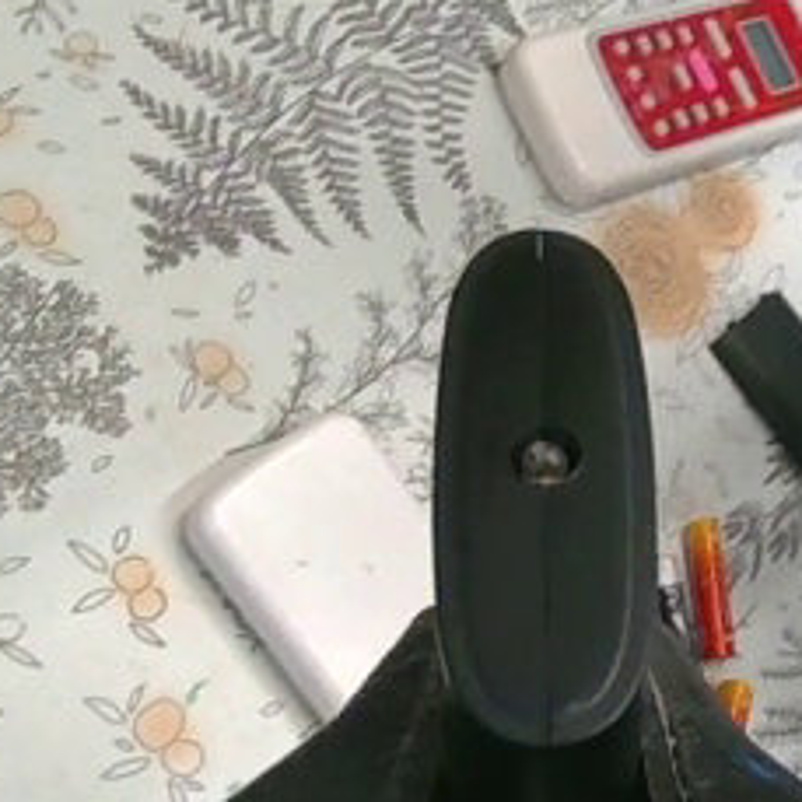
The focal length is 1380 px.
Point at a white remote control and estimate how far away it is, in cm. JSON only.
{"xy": [628, 103], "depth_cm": 43.4}
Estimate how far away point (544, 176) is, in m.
0.429
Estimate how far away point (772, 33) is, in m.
0.479
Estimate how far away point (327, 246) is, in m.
0.383
